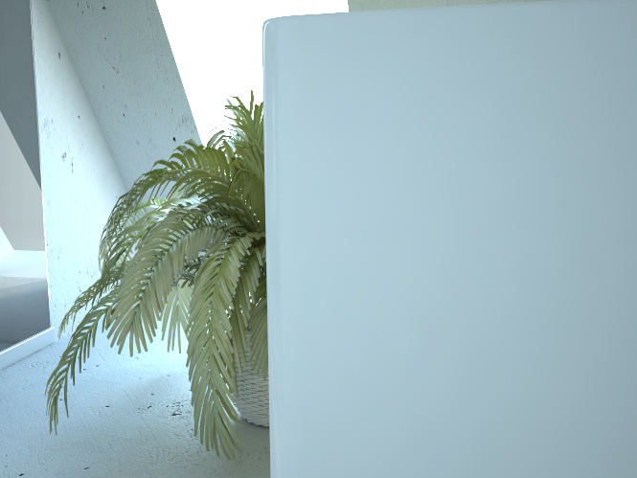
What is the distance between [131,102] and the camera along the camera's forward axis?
3242 millimetres

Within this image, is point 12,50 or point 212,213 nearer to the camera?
point 212,213

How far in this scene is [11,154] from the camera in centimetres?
279

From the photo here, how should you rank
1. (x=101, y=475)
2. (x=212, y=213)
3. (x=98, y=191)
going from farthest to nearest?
(x=98, y=191) → (x=212, y=213) → (x=101, y=475)

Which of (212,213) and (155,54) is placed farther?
(155,54)

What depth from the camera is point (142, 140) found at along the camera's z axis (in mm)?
3382

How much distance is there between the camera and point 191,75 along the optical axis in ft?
10.5

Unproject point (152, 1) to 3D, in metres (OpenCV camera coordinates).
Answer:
(-0.57, -0.82, 2.89)

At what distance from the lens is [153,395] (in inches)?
99.7

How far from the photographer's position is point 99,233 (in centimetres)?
340

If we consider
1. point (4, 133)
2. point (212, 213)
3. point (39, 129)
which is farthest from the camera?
point (39, 129)

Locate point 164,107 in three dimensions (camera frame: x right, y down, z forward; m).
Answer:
(-0.59, -0.50, 3.23)

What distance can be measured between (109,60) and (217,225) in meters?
1.26

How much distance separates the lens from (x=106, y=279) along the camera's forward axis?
2.08m

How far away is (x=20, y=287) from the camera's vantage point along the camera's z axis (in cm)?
287

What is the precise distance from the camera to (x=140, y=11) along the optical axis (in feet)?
9.60

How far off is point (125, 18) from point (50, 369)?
124 centimetres

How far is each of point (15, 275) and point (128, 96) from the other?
0.83 m

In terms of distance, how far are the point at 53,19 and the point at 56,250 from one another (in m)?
0.84

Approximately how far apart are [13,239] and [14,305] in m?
0.22

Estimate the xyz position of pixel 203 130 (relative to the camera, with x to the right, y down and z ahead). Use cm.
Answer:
(-46, -43, 334)

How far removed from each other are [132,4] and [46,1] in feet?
1.08

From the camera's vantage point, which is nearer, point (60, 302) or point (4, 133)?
point (4, 133)
